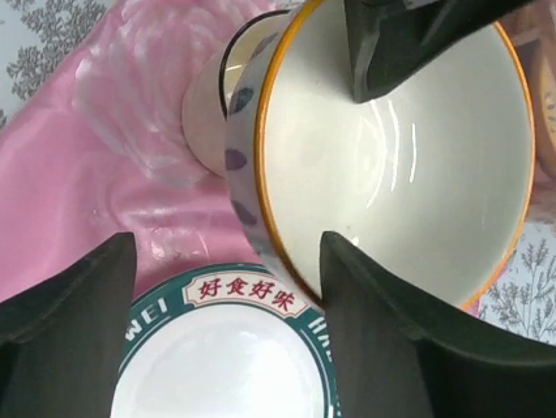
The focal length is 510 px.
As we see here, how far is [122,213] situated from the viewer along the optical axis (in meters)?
0.30

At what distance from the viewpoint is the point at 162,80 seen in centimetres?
31.0

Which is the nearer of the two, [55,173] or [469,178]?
[469,178]

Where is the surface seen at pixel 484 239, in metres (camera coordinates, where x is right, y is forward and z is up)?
(0.074, 0.191, -0.011)

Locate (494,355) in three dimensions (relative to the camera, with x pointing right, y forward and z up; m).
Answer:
(0.027, 0.068, -0.018)

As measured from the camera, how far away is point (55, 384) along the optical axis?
0.261 feet

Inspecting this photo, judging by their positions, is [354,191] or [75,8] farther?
[75,8]

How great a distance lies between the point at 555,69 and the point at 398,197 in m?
0.13

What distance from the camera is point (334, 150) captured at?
7.55 inches

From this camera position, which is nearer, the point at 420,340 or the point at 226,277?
the point at 420,340

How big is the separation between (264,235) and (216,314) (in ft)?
0.64

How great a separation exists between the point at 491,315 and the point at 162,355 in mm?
281

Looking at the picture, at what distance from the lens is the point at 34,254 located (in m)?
0.27

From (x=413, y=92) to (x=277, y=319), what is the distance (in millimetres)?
194

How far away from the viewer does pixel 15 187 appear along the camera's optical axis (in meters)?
0.26

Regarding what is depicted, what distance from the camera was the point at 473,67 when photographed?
0.615 ft

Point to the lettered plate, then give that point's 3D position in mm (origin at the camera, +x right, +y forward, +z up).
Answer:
[212, 396], at (-42, 327, -118)

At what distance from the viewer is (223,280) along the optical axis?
31.8 centimetres
